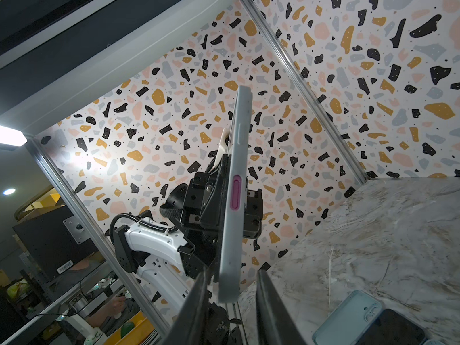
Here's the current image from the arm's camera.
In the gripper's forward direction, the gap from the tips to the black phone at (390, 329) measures 4.8 inches.
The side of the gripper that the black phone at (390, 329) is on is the right.
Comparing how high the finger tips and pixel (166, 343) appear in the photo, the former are higher.
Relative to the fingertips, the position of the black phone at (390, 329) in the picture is lower.
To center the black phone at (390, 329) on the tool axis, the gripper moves 11.0 inches to the right and 11.8 inches down.
